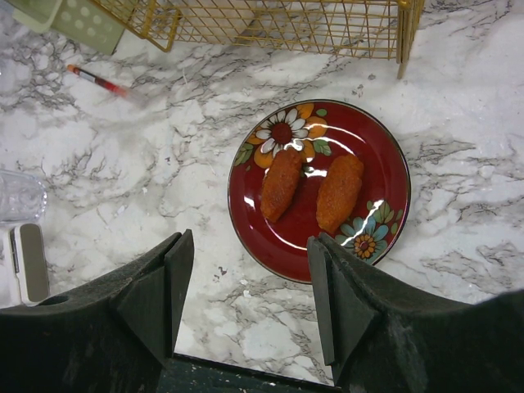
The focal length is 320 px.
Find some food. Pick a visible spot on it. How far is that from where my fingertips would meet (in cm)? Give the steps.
Where the fingertips would meet: at (251, 241), depth: about 14.9 cm
Food: at (341, 186), depth: about 26.4 cm
Ahead = object depth - fingertip depth = 26.4 - 14.9 = 11.5 cm
Right of the fingertips: about 6.9 cm
Down from the fingertips: about -3.0 cm
Total distance = sqrt(ahead^2 + right^2 + down^2) = sqrt(11.5^2 + 6.9^2 + (-3.0)^2) = 13.7 cm
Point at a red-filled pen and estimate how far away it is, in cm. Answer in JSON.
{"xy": [119, 90], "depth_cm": 38.8}
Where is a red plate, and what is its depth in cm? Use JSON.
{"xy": [328, 130], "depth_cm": 28.4}
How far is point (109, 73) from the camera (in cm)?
39.9
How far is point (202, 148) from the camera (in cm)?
34.3
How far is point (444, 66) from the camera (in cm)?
26.0
